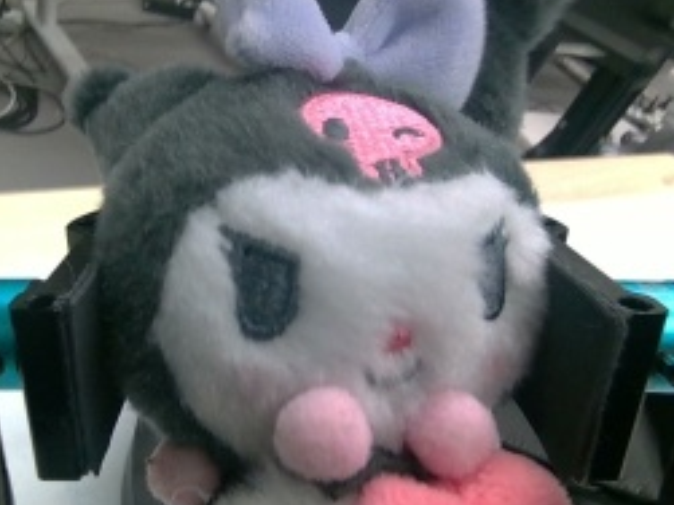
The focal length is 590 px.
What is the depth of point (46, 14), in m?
1.587
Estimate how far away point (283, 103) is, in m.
0.085
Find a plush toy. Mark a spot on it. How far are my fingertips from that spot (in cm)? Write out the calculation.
Where the fingertips would meet: pixel (307, 280), depth ≈ 11.4 cm
Plush toy: pixel (323, 243), depth ≈ 7.2 cm
Forward = object depth - fingertip depth = 7.2 - 11.4 = -4.2 cm
Right of the fingertips ≈ -0.2 cm
Down from the fingertips ≈ -0.7 cm
Total distance = √(forward² + right² + down²) = √((-4.2)² + (-0.2)² + (-0.7)²) = 4.3 cm
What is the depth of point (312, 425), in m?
0.069
